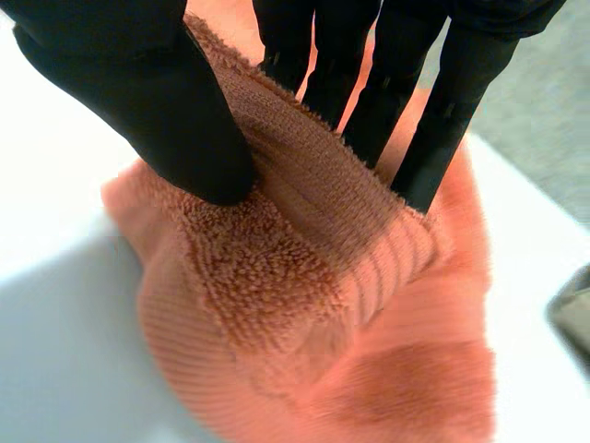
For the point at (572,107) versus the point at (52,388), the deeper object is the point at (572,107).
Straight-line distance, the point at (587,170) to the point at (79,330): 69.4 cm.
The scene depth at the point at (535,378) is 21.7 cm.
Measured from the camera, the point at (61,333) is 13.4 cm away.
The point at (587,179) lies at roughly 56.1 cm from the camera.
Of the pair the point at (79,330) and the point at (587,170), the one farther out is the point at (587,170).
